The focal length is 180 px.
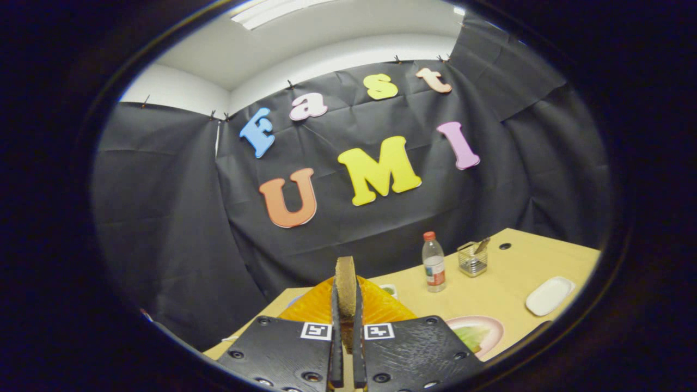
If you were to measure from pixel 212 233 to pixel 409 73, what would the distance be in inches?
64.48

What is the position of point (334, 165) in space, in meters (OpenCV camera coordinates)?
(-0.100, -0.197, 0.877)

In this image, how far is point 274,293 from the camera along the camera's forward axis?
2.699ft

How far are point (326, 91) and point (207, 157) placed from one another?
2.889ft

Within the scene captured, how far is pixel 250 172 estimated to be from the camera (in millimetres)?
896

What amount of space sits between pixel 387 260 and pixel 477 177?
2.354 ft

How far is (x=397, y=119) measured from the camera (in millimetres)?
851

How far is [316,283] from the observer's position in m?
0.825

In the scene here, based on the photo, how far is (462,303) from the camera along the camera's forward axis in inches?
12.75

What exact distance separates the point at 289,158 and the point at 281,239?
0.504 m

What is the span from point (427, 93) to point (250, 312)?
1807 millimetres

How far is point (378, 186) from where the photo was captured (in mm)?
851

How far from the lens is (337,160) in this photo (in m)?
0.875

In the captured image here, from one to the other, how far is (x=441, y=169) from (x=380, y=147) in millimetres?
343

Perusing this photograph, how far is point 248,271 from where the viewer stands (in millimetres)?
796

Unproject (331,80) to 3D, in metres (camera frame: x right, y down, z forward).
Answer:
(-0.142, -0.889, 0.882)

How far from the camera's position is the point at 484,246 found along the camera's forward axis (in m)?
0.407

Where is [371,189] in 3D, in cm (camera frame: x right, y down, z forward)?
(8.8, -5.4, 85.4)
